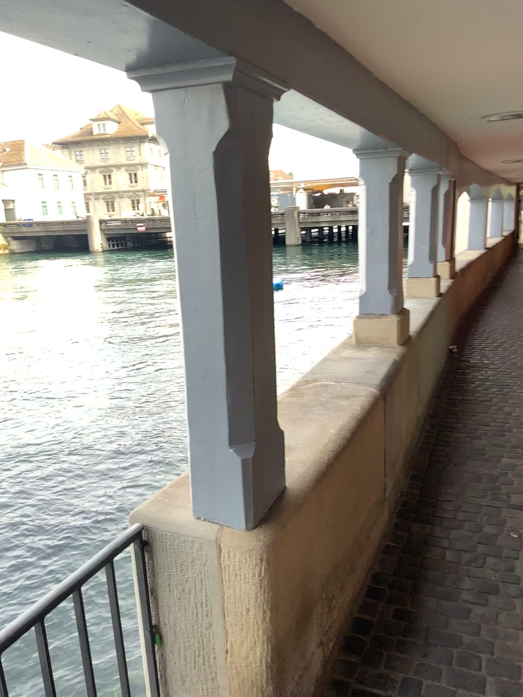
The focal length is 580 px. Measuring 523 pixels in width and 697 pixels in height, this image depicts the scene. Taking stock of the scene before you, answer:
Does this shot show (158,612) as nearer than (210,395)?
No

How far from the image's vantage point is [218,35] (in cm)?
119

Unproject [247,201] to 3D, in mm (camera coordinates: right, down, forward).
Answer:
(-30, -339, 1408)

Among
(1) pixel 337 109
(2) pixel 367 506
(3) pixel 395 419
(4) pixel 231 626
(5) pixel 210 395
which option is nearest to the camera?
(5) pixel 210 395

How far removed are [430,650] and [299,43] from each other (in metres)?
2.05

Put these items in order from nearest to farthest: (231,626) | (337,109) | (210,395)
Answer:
(210,395) < (231,626) < (337,109)

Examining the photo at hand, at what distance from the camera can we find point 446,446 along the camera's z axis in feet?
12.2

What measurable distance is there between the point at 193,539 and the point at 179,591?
0.61 feet

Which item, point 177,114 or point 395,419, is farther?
point 395,419

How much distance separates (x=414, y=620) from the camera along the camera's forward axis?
2207 mm

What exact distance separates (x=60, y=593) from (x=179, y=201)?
99cm

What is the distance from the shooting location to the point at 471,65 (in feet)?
7.68

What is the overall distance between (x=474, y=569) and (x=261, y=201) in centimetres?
192

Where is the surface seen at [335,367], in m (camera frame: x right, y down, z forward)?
(0.39, 0.14, 3.02)

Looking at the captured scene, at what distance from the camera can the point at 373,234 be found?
3.36m

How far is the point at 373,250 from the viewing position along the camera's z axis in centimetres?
337

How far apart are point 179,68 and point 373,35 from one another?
880 mm

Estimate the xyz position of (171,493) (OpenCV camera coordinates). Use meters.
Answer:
(-0.26, 0.45, 1.72)

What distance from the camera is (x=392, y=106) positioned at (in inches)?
112

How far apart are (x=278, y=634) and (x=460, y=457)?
2.23 metres

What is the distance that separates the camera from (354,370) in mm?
2973

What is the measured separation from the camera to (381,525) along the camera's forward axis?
2.85m

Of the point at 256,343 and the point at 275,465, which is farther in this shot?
the point at 275,465
